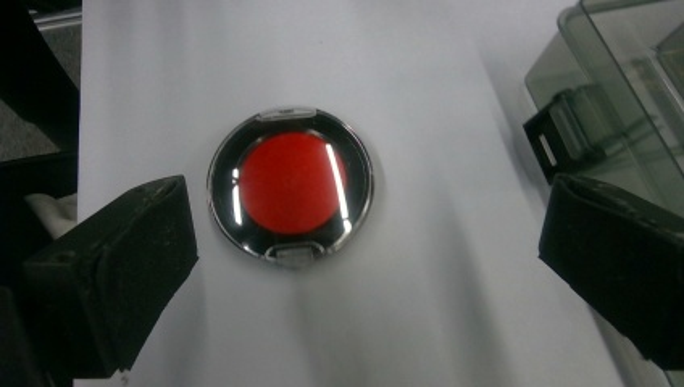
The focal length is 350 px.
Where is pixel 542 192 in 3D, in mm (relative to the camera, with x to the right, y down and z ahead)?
(78, 0, 135)

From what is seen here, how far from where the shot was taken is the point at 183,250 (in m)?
0.082

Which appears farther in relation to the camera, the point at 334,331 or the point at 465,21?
the point at 465,21

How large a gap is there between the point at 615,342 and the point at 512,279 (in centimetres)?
3.8

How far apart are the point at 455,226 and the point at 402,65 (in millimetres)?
75

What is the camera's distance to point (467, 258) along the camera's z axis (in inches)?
4.97

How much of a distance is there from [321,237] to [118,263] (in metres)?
0.070

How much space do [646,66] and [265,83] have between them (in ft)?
0.552

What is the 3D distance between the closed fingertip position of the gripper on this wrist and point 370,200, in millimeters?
16

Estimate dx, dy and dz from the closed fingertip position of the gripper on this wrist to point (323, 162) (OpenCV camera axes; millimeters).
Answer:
(-16, -18, 19)

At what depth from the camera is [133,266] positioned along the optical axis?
0.213 feet

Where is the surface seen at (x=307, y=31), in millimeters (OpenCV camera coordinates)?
(-16, -75, 162)

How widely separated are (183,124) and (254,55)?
0.146ft

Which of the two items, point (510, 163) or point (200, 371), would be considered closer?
point (200, 371)

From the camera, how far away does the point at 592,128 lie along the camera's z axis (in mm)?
110

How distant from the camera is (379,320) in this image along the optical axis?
0.119 metres

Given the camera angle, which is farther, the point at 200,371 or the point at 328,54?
the point at 328,54

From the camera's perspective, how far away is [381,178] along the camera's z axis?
0.137 meters

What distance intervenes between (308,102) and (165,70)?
6.7 cm

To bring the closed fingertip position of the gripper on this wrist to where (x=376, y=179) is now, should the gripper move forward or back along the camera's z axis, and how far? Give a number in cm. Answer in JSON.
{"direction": "forward", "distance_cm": 2.4}

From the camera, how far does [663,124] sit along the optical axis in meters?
0.145

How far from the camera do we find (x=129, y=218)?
0.065 metres

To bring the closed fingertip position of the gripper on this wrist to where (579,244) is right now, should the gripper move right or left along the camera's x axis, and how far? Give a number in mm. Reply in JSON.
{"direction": "right", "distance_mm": 37}

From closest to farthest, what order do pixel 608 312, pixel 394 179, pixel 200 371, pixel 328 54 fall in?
pixel 608 312 < pixel 200 371 < pixel 394 179 < pixel 328 54

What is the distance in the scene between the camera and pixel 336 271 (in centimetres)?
12.5

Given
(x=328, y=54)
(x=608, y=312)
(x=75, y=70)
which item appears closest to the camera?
(x=608, y=312)

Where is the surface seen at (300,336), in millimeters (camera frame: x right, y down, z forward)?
(-14, 48, 117)
